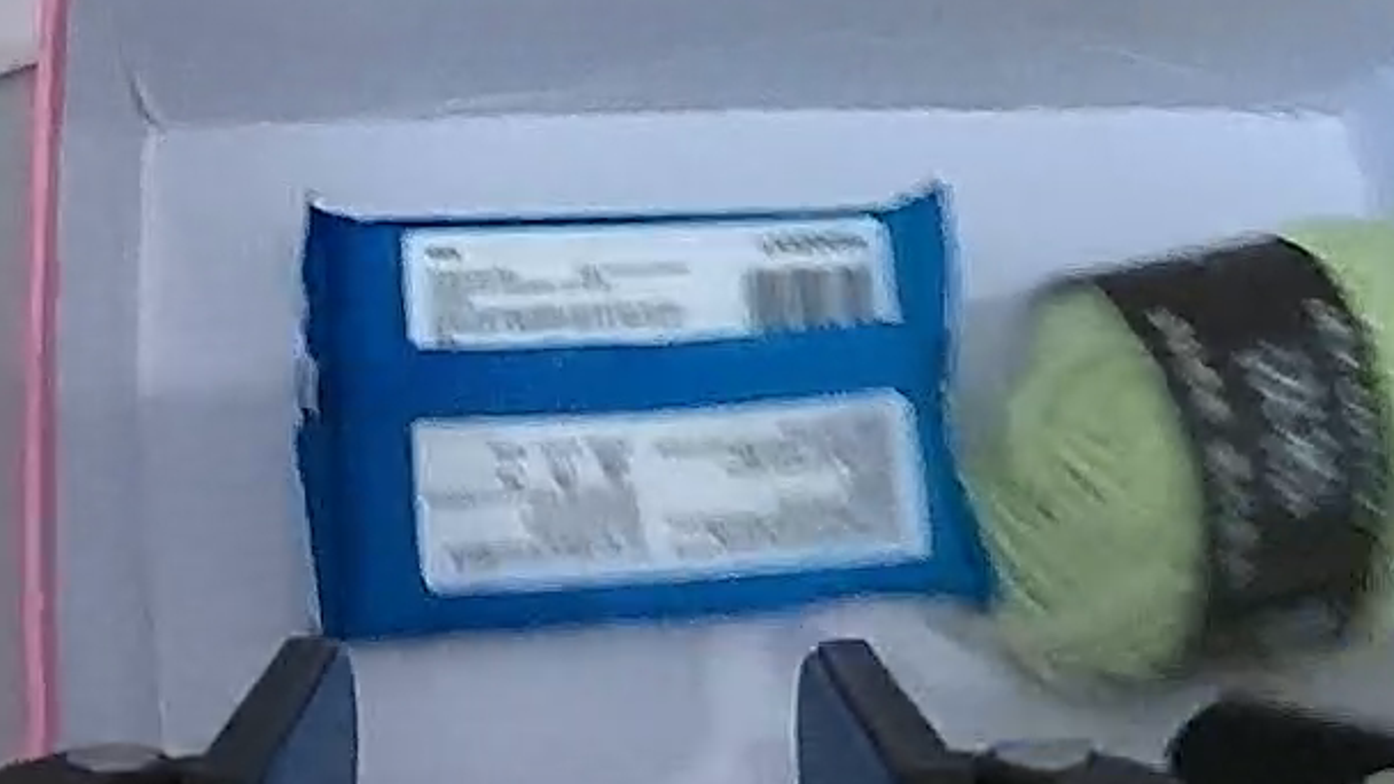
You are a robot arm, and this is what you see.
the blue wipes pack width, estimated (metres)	0.07
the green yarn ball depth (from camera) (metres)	0.27
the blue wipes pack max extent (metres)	0.11
